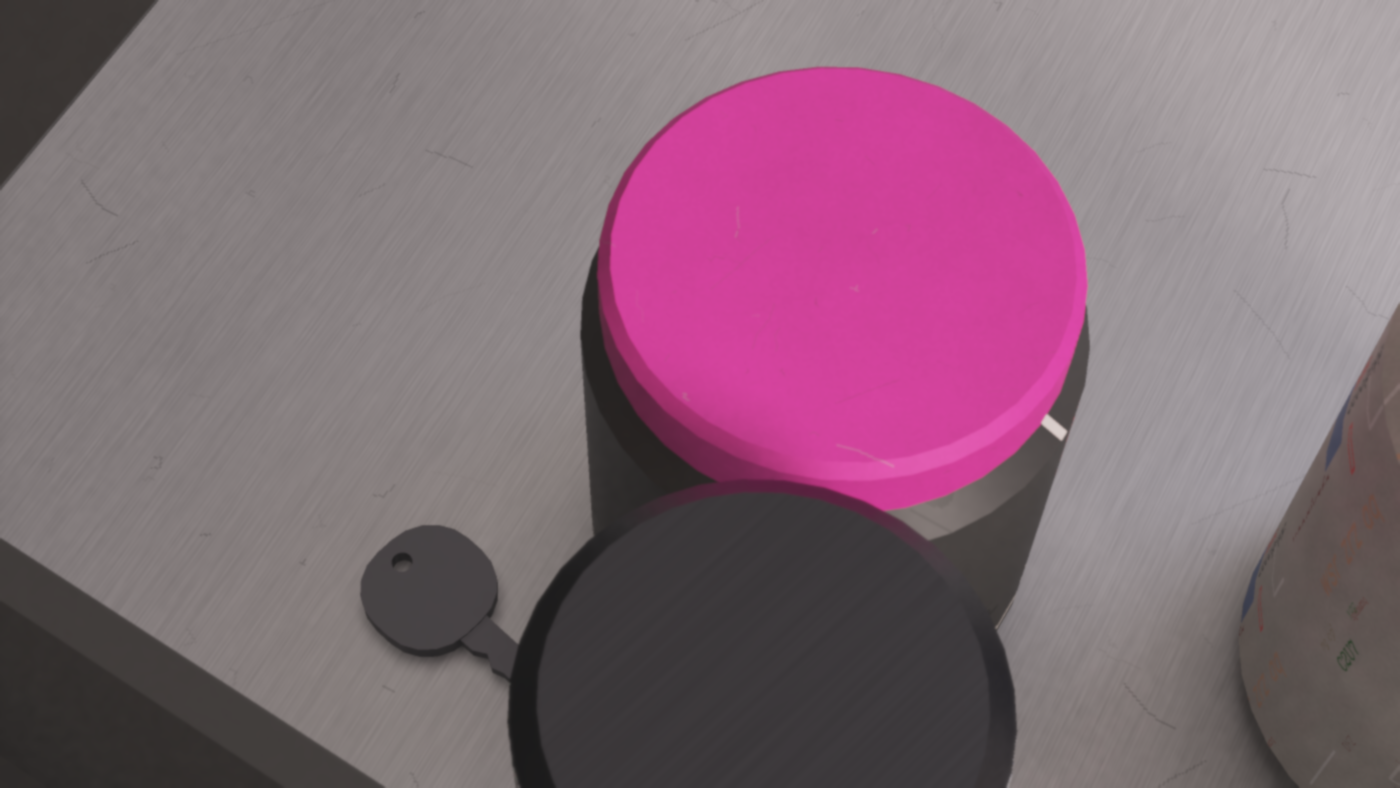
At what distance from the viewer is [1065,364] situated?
13.56 inches

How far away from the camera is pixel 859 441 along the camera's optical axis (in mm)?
335

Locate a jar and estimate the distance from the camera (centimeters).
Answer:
(841, 312), 34.6 centimeters

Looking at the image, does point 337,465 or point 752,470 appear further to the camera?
point 337,465

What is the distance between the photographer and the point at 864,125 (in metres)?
0.363

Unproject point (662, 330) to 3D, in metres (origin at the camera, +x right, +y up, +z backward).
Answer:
(-0.006, 0.010, -0.344)

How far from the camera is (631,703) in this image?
0.289 metres

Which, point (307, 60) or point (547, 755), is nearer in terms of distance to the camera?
point (547, 755)

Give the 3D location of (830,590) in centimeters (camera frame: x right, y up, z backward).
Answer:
(1.7, -2.6, -29.7)

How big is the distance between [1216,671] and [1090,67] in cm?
14.1

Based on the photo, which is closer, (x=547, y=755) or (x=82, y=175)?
(x=547, y=755)

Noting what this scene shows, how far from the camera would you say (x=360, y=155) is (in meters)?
0.478

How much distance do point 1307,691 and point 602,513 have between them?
12.5 cm

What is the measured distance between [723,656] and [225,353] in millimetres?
194

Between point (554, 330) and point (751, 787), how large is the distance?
0.188 m

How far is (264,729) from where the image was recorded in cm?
28.8

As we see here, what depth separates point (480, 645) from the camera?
0.420 metres

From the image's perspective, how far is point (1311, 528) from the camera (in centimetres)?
37.2
